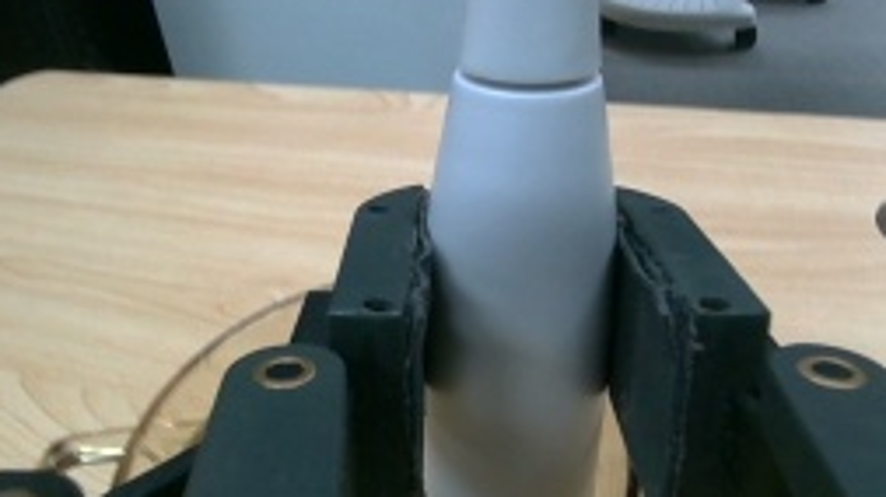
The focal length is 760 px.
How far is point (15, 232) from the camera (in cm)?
36.1
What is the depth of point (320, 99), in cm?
44.2
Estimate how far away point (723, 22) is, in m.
1.655
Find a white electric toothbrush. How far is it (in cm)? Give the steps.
Position in the image: (520, 215)
Edge pixels: (432, 202), (611, 202)
Span in pixels = 611 - 432 = 179 px
True span ~ 2.1 cm
Depth = focal length * true span / span in pixels = 760 * 2.1 / 179 = 8.9 cm
